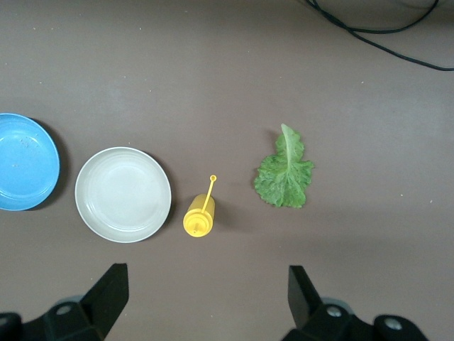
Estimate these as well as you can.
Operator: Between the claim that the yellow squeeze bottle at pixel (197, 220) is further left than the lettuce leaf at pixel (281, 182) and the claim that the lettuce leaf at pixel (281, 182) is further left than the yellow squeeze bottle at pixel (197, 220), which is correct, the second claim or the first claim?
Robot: The first claim
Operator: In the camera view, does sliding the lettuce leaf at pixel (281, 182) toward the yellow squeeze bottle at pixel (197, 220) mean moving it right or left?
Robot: Left
